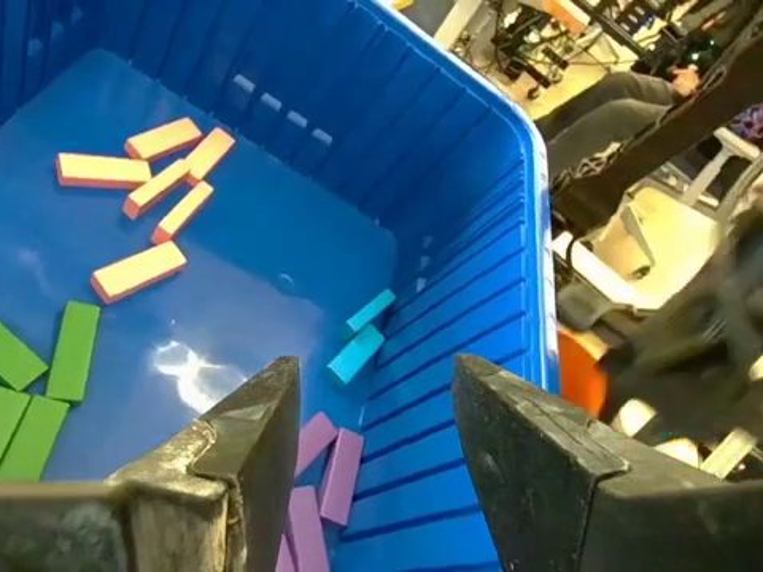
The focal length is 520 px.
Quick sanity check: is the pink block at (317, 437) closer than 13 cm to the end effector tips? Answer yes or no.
no
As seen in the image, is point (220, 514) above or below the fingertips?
below
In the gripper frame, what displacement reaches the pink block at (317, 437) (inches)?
left by 0.9, down by 5.9, forward by 7.4
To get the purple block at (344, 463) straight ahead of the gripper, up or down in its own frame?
down
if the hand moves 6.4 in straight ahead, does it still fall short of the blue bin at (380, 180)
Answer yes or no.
yes
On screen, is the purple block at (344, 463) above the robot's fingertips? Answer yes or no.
no
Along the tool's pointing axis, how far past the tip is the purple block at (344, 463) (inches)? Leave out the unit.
7.1
